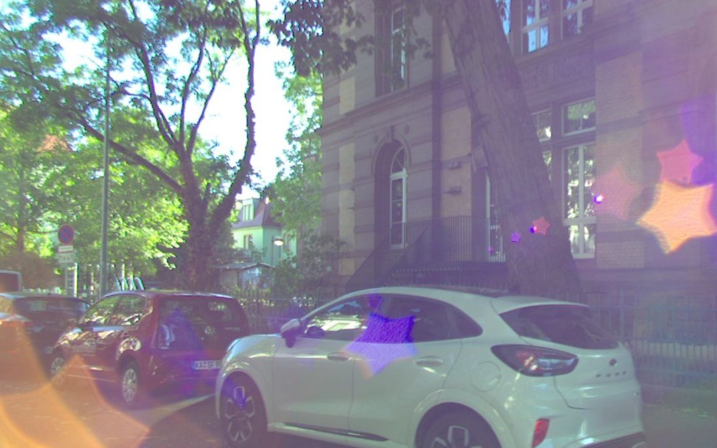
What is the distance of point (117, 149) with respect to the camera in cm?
2019

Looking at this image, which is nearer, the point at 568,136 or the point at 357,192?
the point at 568,136

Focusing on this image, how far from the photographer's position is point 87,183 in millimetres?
24573

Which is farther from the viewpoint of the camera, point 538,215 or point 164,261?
point 164,261

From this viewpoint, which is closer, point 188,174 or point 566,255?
point 566,255

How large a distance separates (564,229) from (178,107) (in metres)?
14.8

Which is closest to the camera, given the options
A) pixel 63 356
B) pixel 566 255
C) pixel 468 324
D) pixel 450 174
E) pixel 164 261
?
pixel 468 324

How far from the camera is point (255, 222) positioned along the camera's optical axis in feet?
233

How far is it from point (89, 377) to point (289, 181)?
83.5 ft

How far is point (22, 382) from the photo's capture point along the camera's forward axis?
461 inches

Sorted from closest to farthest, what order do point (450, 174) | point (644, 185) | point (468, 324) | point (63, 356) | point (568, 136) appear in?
point (468, 324)
point (63, 356)
point (644, 185)
point (568, 136)
point (450, 174)

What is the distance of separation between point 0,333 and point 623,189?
37.4 ft

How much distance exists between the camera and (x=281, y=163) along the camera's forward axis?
3392 cm

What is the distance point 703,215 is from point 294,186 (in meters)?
25.7

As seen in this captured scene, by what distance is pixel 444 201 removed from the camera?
17.7 m

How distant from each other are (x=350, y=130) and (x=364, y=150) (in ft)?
5.13

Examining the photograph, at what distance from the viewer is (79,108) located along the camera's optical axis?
18.2m

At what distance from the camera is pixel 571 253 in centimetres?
903

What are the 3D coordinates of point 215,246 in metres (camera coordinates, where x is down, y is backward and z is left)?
(0.67, -20.07, 4.09)

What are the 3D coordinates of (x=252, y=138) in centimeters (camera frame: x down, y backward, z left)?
(-241, -2013, 300)

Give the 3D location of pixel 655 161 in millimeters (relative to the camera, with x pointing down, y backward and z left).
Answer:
(-1160, -11884, -5587)

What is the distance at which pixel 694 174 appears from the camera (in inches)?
439

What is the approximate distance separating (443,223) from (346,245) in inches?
196
